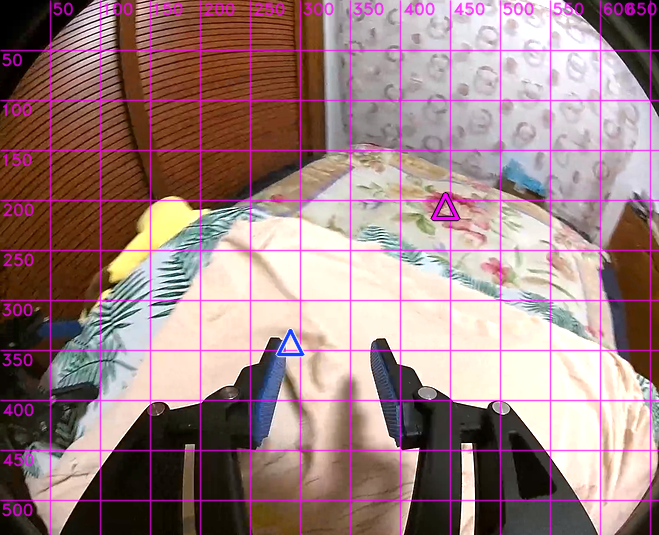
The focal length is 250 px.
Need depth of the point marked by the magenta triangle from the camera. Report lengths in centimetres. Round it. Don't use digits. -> eighty-five centimetres
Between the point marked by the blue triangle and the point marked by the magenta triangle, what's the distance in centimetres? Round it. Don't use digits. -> eighty-seven centimetres
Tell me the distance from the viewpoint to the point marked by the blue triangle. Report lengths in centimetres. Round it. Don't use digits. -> twenty centimetres
